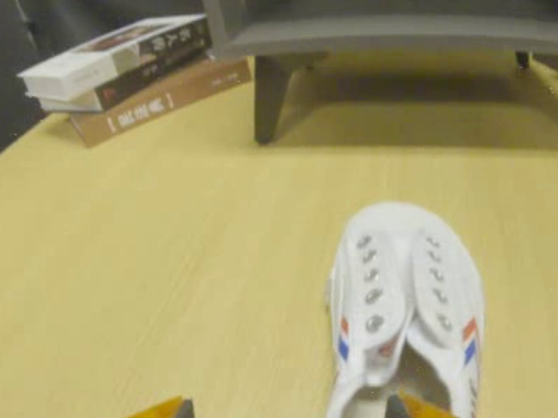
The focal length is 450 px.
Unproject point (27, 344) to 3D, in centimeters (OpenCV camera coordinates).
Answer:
(-17.9, 10.8, 26.8)

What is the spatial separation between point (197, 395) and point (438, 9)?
451 mm

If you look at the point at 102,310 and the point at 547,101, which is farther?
the point at 547,101

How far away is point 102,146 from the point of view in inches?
20.96

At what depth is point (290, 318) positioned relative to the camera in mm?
267

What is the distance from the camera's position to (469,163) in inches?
15.14

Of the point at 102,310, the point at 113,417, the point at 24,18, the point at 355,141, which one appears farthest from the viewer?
the point at 24,18

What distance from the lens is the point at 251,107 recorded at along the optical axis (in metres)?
0.55

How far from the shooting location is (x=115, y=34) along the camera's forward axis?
636 millimetres

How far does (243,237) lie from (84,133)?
316 mm

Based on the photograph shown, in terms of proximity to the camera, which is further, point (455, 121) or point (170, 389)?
point (455, 121)

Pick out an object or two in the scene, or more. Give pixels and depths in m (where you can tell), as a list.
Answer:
- pale wooden tabletop [102, 279]: 0.322 m
- white canvas lace-up shoe [402, 335]

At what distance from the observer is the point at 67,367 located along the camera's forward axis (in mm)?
248

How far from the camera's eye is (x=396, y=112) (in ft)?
1.59

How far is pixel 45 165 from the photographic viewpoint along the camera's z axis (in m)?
0.53

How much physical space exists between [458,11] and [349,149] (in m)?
0.20

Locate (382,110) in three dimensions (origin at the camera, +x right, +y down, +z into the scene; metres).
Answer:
(0.117, -0.129, 0.490)

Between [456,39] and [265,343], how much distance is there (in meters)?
0.30
